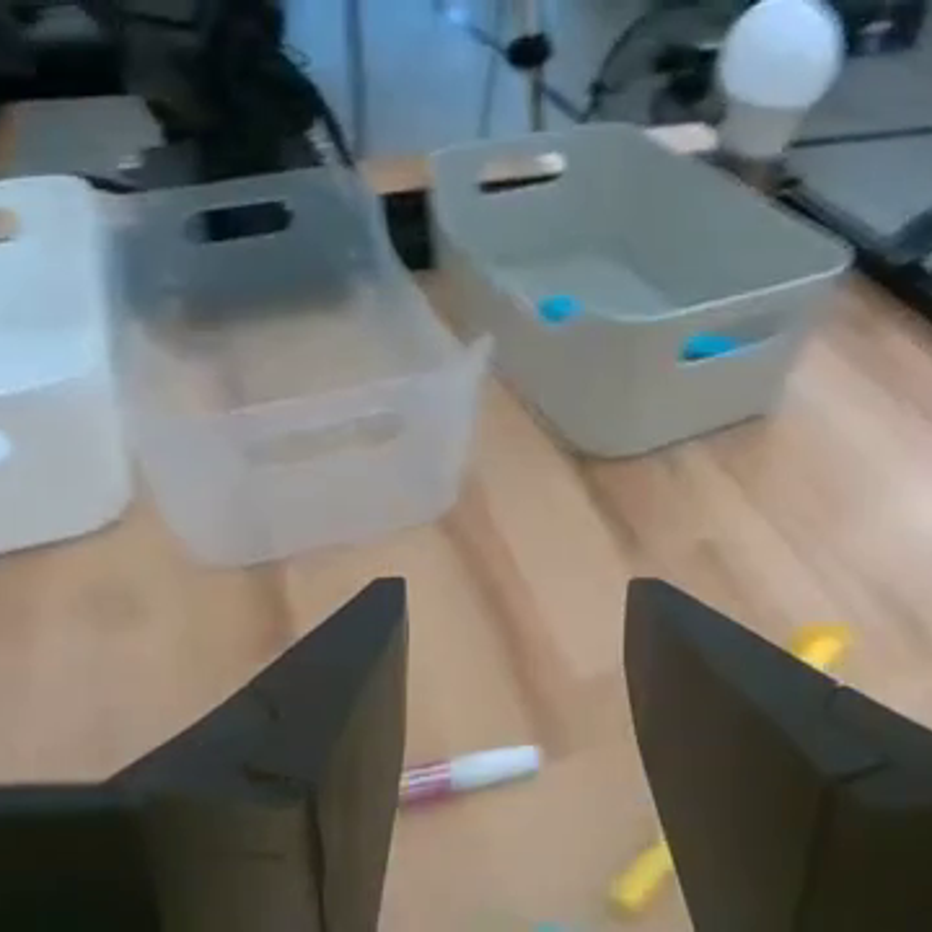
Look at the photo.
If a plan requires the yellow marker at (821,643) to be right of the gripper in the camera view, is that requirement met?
yes
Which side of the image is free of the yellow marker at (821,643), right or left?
left
